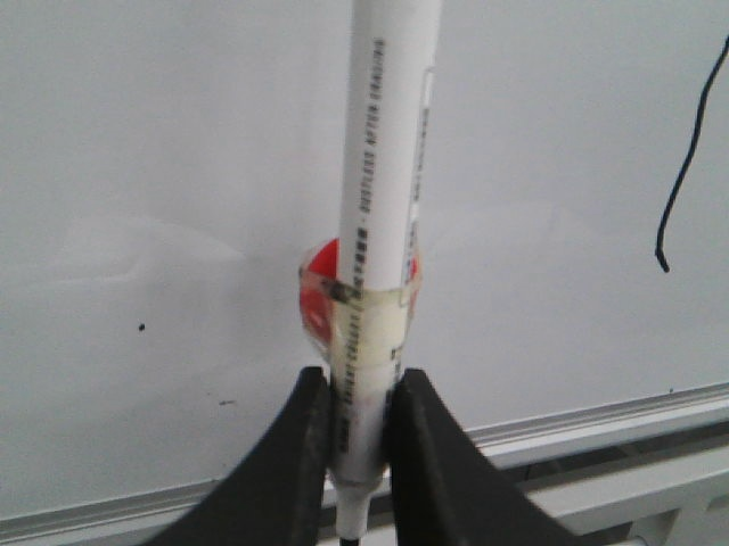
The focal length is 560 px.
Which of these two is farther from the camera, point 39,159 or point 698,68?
point 698,68

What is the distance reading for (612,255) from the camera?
0.19 meters

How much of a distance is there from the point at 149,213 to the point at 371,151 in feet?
0.24

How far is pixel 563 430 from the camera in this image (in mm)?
223

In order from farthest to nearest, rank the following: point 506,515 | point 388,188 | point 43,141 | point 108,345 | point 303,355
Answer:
1. point 303,355
2. point 108,345
3. point 43,141
4. point 388,188
5. point 506,515

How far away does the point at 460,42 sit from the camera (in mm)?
140

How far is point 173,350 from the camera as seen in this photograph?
156 millimetres

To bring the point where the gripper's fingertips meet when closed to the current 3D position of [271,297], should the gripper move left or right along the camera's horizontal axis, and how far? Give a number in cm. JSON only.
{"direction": "left", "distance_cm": 2.6}

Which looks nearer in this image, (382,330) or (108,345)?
(382,330)

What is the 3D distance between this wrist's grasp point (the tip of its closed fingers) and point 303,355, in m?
0.06

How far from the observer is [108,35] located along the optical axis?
0.12 metres

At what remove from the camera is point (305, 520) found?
66mm

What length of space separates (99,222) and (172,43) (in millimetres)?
45

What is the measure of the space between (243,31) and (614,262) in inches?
5.54

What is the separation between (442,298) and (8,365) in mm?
120

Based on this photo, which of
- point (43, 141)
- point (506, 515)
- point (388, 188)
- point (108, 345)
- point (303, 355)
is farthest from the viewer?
point (303, 355)

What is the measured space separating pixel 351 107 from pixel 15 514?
161 millimetres

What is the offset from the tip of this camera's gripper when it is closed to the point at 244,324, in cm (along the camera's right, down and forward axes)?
(-3.4, -1.2, 4.2)

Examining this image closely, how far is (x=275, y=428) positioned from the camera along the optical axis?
0.09 m

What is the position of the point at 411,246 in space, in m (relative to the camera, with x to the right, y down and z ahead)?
(0.008, -0.001, 0.101)

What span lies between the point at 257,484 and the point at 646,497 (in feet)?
0.82

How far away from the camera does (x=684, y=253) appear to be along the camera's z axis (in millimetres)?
201

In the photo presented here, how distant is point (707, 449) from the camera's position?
0.914 ft

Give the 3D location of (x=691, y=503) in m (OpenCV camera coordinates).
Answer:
(0.160, 0.124, 0.277)

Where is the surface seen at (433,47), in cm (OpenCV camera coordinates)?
(1.0, -3.0, 8.4)

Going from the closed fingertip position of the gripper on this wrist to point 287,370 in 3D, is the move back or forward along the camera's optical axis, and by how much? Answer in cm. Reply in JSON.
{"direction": "forward", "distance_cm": 5.4}

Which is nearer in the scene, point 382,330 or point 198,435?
point 382,330
